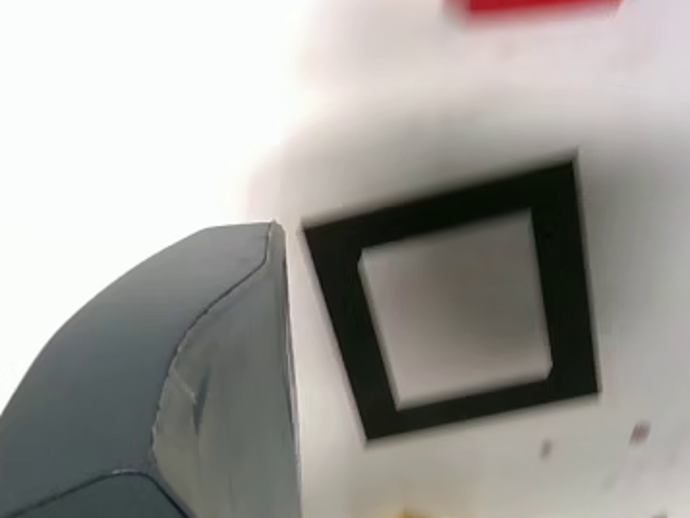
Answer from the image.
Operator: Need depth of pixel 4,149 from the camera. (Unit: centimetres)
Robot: 25.4 centimetres
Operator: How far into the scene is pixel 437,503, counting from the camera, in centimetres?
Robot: 33.6 centimetres
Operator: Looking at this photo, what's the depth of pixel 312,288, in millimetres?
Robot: 284 millimetres
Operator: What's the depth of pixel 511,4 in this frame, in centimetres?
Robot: 20.3 centimetres
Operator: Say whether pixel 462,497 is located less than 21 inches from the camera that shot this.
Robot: yes
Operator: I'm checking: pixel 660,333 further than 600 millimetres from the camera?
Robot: no
